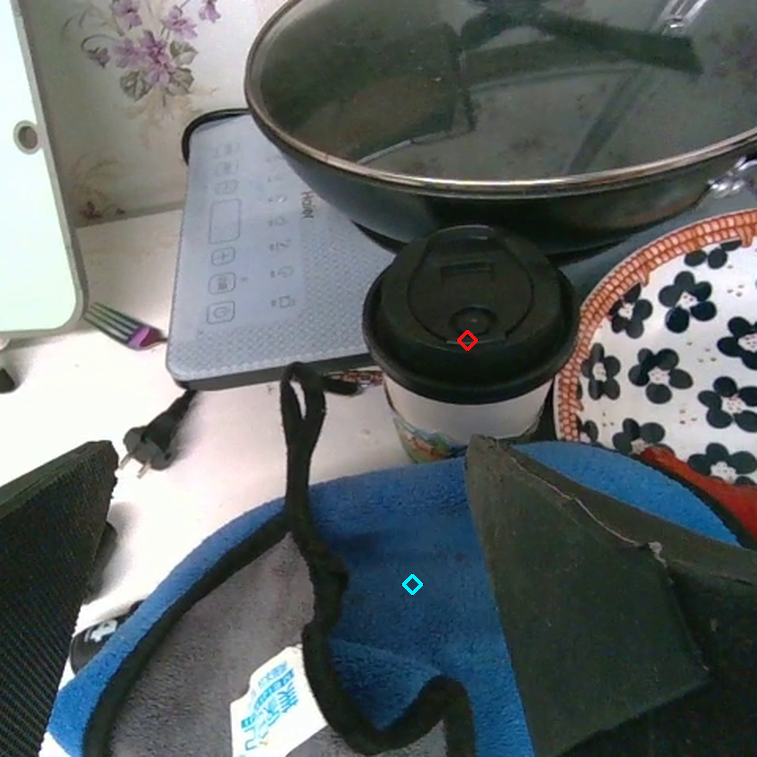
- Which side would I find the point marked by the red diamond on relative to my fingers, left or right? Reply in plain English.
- Pretty sure it's right.
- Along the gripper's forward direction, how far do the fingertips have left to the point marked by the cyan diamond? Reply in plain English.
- Close to 0.7 centimeters.
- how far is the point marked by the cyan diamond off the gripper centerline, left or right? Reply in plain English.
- 5.1 centimeters to the right to line up with the point marked by the cyan diamond.
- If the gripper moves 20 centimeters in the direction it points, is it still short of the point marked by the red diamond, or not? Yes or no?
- No
